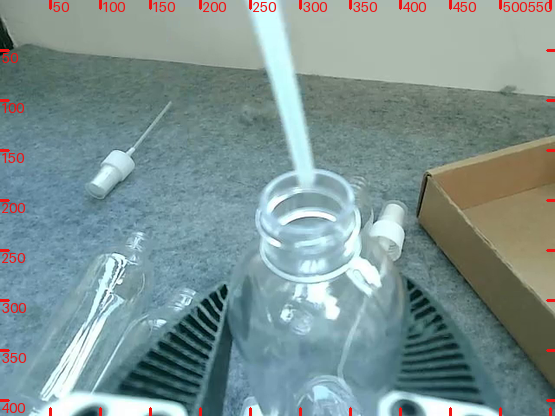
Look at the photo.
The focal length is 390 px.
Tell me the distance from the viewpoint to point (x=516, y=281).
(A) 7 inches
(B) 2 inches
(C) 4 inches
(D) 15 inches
(A)
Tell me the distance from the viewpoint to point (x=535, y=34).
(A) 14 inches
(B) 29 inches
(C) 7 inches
(A)
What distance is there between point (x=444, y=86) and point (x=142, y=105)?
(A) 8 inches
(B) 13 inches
(B)
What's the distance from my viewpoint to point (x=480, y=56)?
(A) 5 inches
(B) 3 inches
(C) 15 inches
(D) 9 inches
(C)
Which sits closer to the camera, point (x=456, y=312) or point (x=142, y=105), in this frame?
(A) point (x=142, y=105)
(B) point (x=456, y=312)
(B)
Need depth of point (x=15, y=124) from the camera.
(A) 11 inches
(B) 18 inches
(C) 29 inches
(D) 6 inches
(B)
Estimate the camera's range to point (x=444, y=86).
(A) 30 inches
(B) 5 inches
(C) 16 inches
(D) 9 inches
(C)
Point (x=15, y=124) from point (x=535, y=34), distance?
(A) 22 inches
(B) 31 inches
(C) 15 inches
(A)
